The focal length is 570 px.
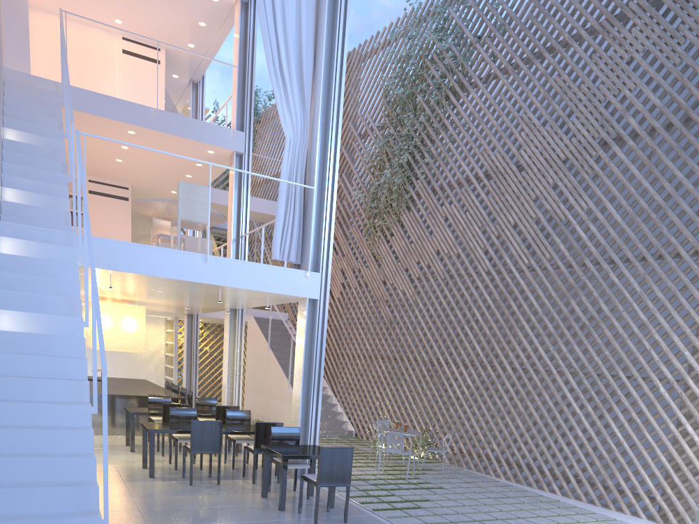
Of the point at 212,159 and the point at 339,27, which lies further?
the point at 212,159

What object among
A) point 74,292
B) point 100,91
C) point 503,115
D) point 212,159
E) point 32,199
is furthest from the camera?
point 100,91

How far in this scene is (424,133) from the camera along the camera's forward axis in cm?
621

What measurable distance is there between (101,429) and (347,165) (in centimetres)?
405

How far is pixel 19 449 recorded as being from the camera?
215 centimetres

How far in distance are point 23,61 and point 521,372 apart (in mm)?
4591

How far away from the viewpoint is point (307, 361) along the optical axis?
4011 mm

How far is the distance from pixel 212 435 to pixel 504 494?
2103 millimetres

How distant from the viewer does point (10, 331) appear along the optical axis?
8.53 feet

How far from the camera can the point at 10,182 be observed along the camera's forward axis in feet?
13.0

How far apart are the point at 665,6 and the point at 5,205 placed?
17.2 feet

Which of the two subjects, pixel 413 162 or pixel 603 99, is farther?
pixel 413 162

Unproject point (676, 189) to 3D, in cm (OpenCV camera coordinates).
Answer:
(204, -41, 404)

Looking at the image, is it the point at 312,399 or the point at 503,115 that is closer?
the point at 312,399

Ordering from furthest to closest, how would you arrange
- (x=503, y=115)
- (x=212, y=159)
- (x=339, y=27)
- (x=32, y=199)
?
1. (x=212, y=159)
2. (x=503, y=115)
3. (x=339, y=27)
4. (x=32, y=199)

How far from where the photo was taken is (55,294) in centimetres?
301

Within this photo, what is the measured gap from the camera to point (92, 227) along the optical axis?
23.1 ft

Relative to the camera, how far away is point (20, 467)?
6.71 ft

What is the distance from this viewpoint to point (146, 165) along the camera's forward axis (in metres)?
6.51

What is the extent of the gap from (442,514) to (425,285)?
2.87 metres

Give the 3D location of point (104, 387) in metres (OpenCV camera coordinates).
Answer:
(-0.87, 0.42, 2.03)

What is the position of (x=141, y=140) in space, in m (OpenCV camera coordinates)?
(-1.82, -0.97, 5.81)

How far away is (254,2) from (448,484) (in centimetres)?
442
